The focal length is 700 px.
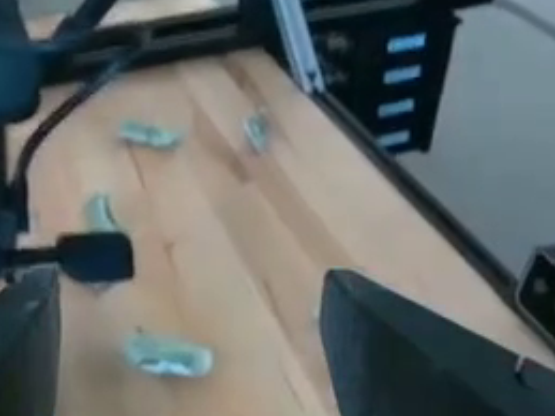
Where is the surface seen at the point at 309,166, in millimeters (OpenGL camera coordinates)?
(23, 34, -576)

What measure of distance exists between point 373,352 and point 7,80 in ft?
0.79

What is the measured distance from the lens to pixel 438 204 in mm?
539

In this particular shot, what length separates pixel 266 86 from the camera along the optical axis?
2.220 feet

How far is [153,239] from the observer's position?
0.50m

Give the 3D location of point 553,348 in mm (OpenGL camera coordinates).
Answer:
(152, -79, -437)

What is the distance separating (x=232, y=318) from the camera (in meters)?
0.44

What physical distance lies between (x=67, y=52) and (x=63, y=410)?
0.40 m

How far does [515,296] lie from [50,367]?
416 mm

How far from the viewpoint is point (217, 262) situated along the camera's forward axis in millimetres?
483

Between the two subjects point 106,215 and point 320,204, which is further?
point 320,204

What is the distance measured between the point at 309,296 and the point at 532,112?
1693mm

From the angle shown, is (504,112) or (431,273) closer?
(431,273)

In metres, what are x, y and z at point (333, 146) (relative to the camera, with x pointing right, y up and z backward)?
(0.043, 0.051, -0.600)

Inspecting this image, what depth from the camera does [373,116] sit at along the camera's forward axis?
86.3 centimetres

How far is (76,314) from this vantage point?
43.6 centimetres

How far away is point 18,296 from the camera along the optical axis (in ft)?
0.29

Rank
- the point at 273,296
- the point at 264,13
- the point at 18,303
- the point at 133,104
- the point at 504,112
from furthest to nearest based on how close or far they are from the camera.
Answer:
the point at 504,112
the point at 264,13
the point at 133,104
the point at 273,296
the point at 18,303

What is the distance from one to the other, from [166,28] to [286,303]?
0.39 m

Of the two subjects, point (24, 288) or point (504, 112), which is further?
point (504, 112)

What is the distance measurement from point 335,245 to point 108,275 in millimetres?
189

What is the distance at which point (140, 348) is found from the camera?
0.41 m

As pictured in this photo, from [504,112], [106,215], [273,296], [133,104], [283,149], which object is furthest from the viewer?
[504,112]
